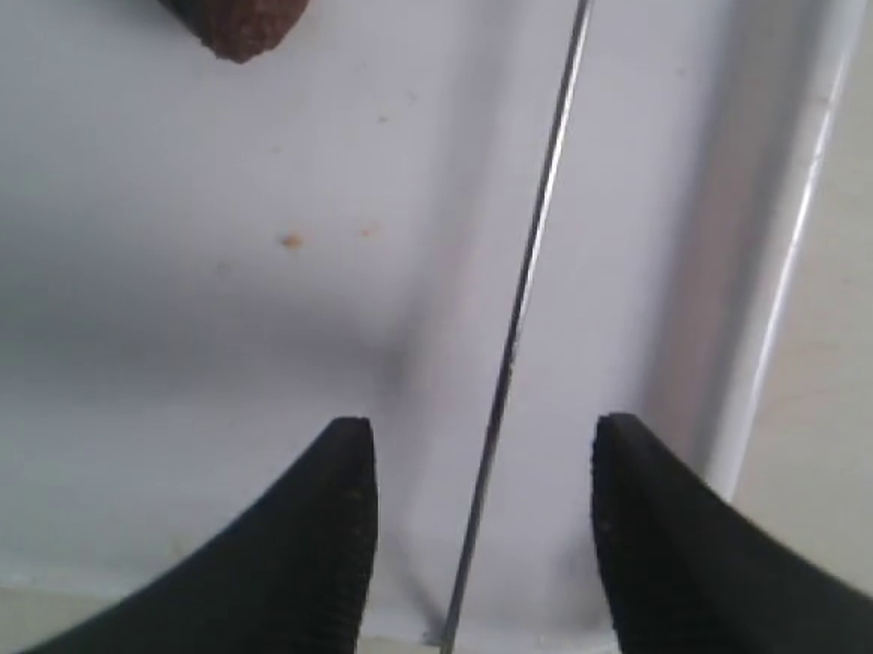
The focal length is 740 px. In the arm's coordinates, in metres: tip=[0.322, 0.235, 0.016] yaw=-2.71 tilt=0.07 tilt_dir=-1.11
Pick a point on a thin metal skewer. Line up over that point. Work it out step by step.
Thin metal skewer: pixel (482, 489)
Going straight down, the gripper lands at: (483, 397)
Gap right in the picture ≈ -0.001 m
Gap up in the picture ≈ -0.021 m
Picture right, in the arm's axes = (cos(yaw), sin(yaw)) = (cos(-2.71), sin(-2.71)) = (-0.908, -0.418)
Picture up, in the arm's axes = (-sin(yaw), cos(yaw)) = (0.418, -0.908)
Move = gap right · picture right + gap up · picture up = -0.001 · (-0.908, -0.418) + (-0.021) · (0.418, -0.908) = (-0.008, 0.019) m
New position = tip + move = (0.322, 0.235) + (-0.008, 0.019) = (0.314, 0.254) m
Distance to move = √((-0.008)² + 0.019²) = 0.021 m
Already lined up (within 0.02 m)? 0.021 ≥ 0.02, so no
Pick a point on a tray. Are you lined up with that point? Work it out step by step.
Tray: pixel (182, 347)
Going straight down, the gripper lands at: (483, 397)
Gap right in the picture ≈ -0.058 m
Gap up in the picture ≈ 0.009 m
Picture right, in the arm's axes = (cos(yaw), sin(yaw)) = (cos(-2.71), sin(-2.71)) = (-0.908, -0.418)
Picture up, in the arm's axes = (-sin(yaw), cos(yaw)) = (0.418, -0.908)
Move = gap right · picture right + gap up · picture up = -0.058 · (-0.908, -0.418) + 0.009 · (0.418, -0.908) = (0.056, 0.016) m
New position = tip + move = (0.322, 0.235) + (0.056, 0.016) = (0.378, 0.251) m
Distance to move = √(0.056² + 0.016²) = 0.058 m
Lined up (within 0.02 m)? 0.058 ≥ 0.02, so no
